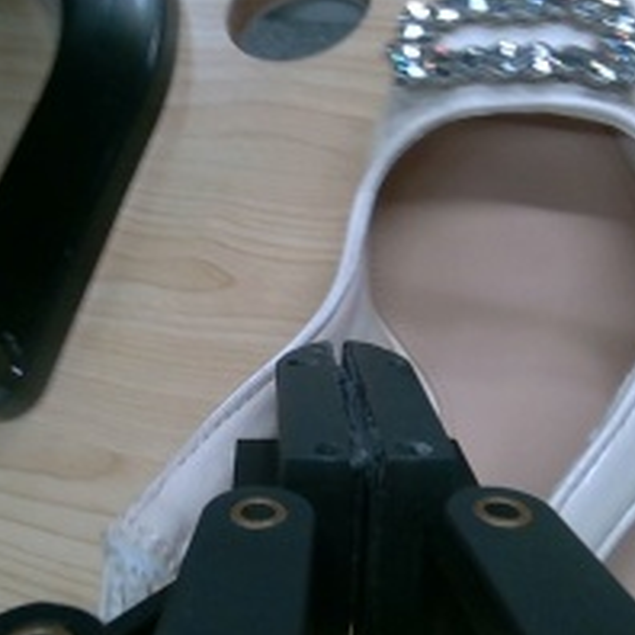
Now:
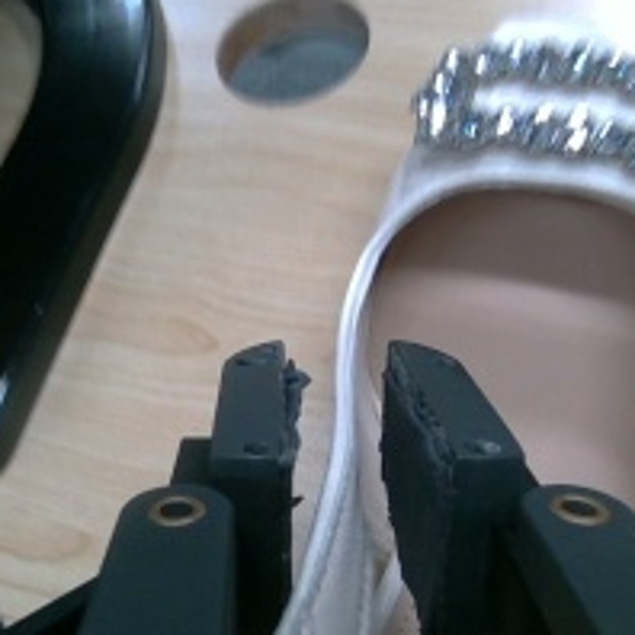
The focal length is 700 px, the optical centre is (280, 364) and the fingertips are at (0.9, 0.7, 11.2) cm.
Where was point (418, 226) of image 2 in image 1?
[407, 162]
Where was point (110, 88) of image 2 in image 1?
[127, 51]
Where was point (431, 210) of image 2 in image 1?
[416, 146]
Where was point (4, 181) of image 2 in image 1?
[31, 138]
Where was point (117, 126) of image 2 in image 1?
[134, 86]
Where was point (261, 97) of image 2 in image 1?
[269, 55]
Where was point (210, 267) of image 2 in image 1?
[225, 211]
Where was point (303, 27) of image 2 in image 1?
out of view
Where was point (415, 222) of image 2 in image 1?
[403, 159]
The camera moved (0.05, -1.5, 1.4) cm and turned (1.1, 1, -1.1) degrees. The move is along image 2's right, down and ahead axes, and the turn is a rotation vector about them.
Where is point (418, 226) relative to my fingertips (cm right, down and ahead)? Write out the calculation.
Match in image 1: (407, 162)
Lens distortion: small
Corrected for the turn = (407, 162) rotated by (-1.1, -1, 1.1) degrees = (397, 179)
Parallax in y = 179 - 226 = -47 px
Pixels from centre = 179 - 364 = -185 px
Depth = (focal length * move down - pixels from centre * move ahead) / parallax = (700 * (-1.5) - (-185) * 1.4) / (-47) = (-1050 - (-259)) / (-47) = -791 / (-47) = 16.8 cm
Right of the camera = (x - centre x) * depth / focal length = (418 - 280) * 16.8 / 700 = 3.3 cm
Down from the camera = (y - centre y) * depth / focal length = (226 - 364) * 16.8 / 700 = -3.3 cm
Offset = (right, down, depth) - fingertips = (3.3, -3.3, 16.8) - (0.9, 0.7, 11.2) = (2.4, -4.0, 5.6) cm
Between the fingers? no
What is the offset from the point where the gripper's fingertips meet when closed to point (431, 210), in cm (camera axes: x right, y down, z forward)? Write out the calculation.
Match in image 1: (416, 146)
Lens distortion: small
Corrected for the turn = (416, 146) rotated by (-1.1, -1, 1.1) degrees = (407, 164)
Parallax in y = 164 - 210 = -46 px
Pixels from centre = 164 - 364 = -200 px
Depth = (focal length * move down - pixels from centre * move ahead) / parallax = (700 * (-1.5) - (-200) * 1.4) / (-46) = (-1050 - (-280)) / (-46) = -770 / (-46) = 16.7 cm
Right of the camera = (x - centre x) * depth / focal length = (431 - 280) * 16.7 / 700 = 3.6 cm
Down from the camera = (y - centre y) * depth / focal length = (210 - 364) * 16.7 / 700 = -3.7 cm
Offset = (right, down, depth) - fingertips = (3.6, -3.7, 16.7) - (0.9, 0.7, 11.2) = (2.7, -4.4, 5.5) cm
Between the fingers? no
